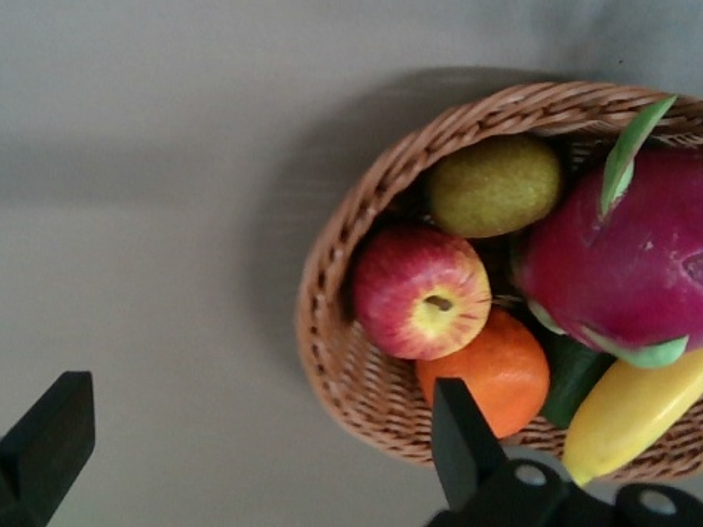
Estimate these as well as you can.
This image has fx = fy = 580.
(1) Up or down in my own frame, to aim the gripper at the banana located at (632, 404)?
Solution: It's down.
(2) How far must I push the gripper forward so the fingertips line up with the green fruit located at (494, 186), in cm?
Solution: 10.7 cm in the pointing direction.
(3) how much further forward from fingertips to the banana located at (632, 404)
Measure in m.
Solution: Looks like 0.126 m.
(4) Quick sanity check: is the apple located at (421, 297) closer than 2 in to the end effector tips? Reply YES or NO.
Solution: NO
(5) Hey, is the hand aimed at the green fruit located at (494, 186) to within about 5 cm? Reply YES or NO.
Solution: NO
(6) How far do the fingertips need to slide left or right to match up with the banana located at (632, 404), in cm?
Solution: 18.2 cm right.
